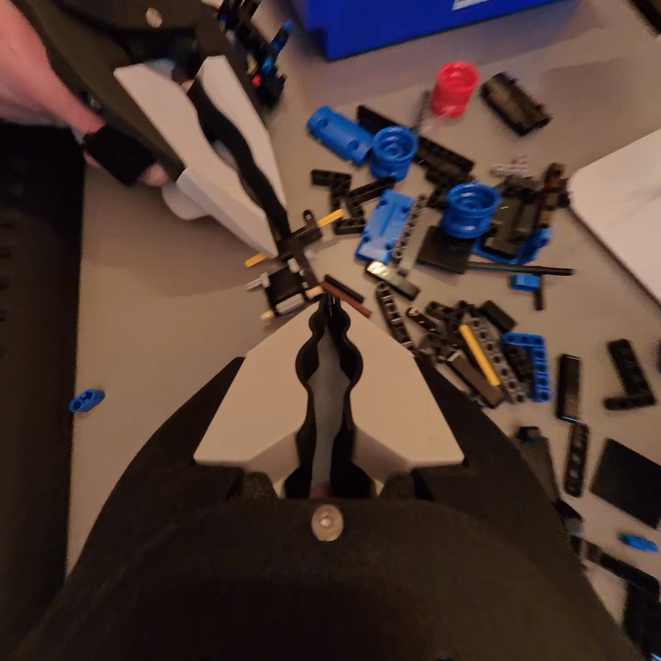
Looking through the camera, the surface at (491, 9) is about 9.8 inches away.
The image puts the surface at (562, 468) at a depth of 6.0 inches.
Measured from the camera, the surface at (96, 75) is 4.4 inches away.
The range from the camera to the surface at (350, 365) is 4.2 inches.
